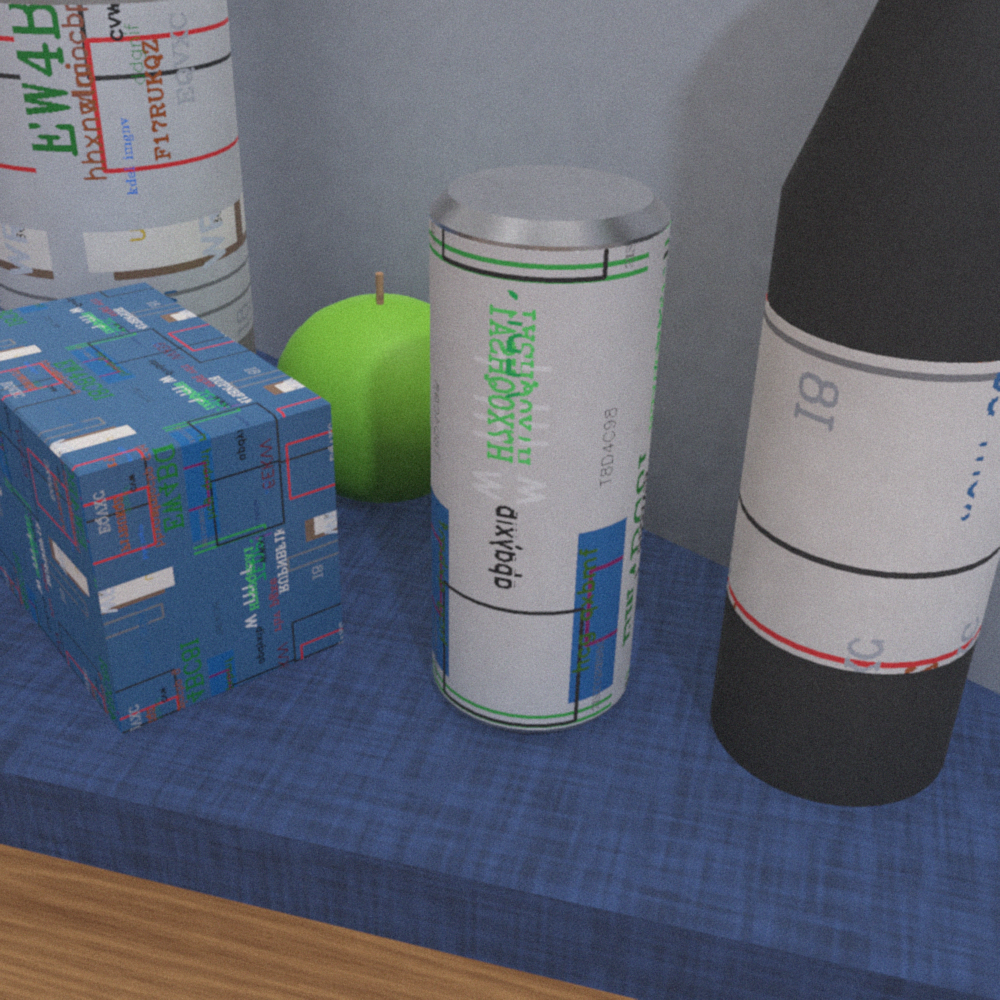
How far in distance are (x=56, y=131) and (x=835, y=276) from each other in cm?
24.8

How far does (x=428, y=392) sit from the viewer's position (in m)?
0.38

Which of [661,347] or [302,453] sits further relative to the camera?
[661,347]

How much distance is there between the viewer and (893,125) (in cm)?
22.4

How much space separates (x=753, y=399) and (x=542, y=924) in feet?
0.42

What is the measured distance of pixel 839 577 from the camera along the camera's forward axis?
0.26 m

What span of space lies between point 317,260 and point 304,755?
0.775 ft

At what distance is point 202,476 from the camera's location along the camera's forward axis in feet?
0.95

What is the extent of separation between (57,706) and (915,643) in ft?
0.70

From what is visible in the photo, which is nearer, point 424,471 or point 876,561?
point 876,561

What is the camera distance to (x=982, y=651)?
1.076 feet

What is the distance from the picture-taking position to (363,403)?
371mm

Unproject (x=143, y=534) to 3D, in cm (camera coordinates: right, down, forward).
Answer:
(-8.4, 0.8, 28.6)

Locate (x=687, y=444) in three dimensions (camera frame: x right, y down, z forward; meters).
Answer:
(0.058, -0.017, 0.376)

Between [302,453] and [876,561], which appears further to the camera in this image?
[302,453]

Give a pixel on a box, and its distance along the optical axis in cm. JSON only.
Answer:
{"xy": [162, 501], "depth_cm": 28.6}

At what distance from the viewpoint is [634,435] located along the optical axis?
0.27 m

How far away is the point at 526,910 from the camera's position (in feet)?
0.89
